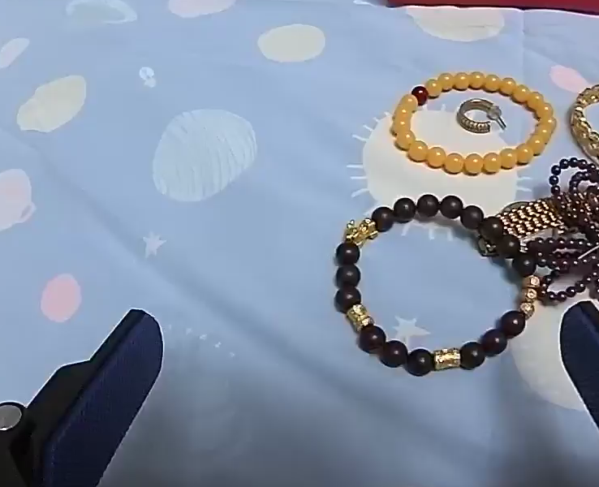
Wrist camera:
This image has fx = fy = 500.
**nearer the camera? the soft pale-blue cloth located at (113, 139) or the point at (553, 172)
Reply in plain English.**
The point at (553, 172), by the look of it.

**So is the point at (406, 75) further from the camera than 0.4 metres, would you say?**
nope

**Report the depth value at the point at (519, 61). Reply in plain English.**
Estimated at 0.209 metres.

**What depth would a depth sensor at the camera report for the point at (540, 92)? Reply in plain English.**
I'd say 0.197 metres.

